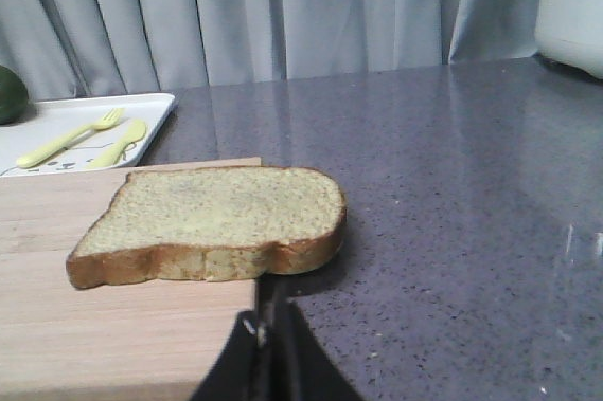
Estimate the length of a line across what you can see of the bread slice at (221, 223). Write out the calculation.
True span ≈ 14.2 cm
Edges: (87, 231), (345, 216)
Apparent span = √((345 - 87)² + (231 - 216)²) = 258 px
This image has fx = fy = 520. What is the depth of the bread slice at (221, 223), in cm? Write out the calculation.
Distance = focal length × true span / apparent span = 520 × 14.2 / 258 = 28.6 cm
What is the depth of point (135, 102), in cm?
66.6
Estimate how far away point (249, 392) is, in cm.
8.0
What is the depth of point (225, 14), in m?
0.72
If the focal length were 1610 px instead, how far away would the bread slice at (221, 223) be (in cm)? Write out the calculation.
Distance = focal length × true span / apparent span = 1610 × 14.2 / 258 = 88.6 cm
